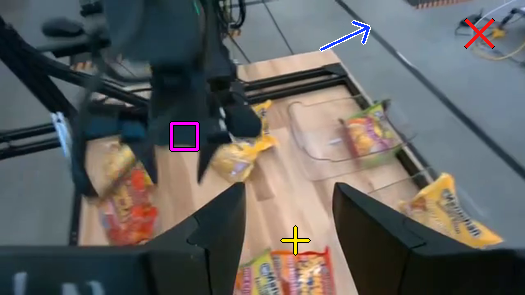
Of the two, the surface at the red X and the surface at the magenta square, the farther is the surface at the red X.
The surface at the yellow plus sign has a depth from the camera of 0.53 m.
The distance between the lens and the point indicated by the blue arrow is 2.43 m.
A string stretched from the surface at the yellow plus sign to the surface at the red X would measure 2.85 m.
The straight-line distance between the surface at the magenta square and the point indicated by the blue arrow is 2.64 m.
